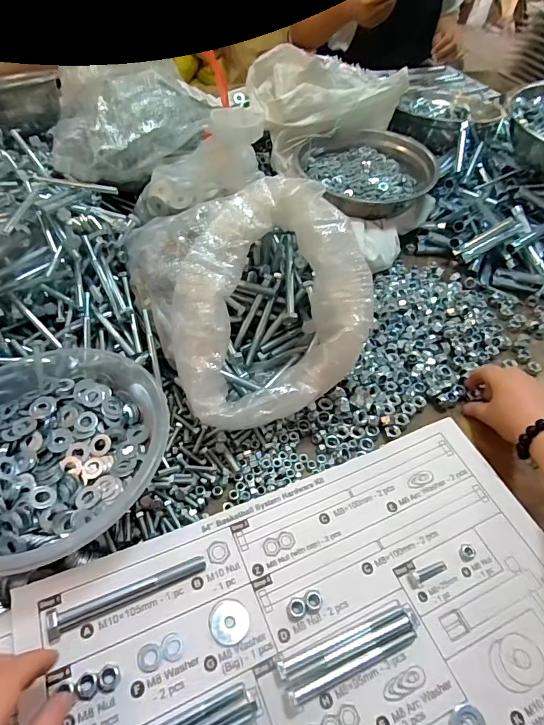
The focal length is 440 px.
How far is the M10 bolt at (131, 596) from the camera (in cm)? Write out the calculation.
Edges: (46, 629), (202, 556)
Physical span ≈ 12.4 cm
Apparent span = √((202 - 46)² + (629 - 556)²) = 172 px
Depth = focal length × physical span / apparent span = 440 × 12.4 / 172 = 31.7 cm
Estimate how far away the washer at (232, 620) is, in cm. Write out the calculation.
Edges: (229, 599), (229, 647)
Physical span ≈ 3.5 cm
Apparent span = 647 - 599 = 48 px
Depth = focal length × physical span / apparent span = 440 × 3.5 / 48 = 32.1 cm
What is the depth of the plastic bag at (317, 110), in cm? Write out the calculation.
Edges: (244, 87), (408, 87)
Physical span ≈ 27.4 cm
Apparent span = 408 - 244 = 164 px
Depth = focal length × physical span / apparent span = 440 × 27.4 / 164 = 73.5 cm
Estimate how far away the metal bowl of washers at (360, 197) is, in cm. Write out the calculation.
Edges: (301, 174), (435, 157)
Physical span ≈ 21.1 cm
Apparent span = √((435 - 301)² + (174 - 157)²) = 135 px
Depth = focal length × physical span / apparent span = 440 × 21.1 / 135 = 68.8 cm
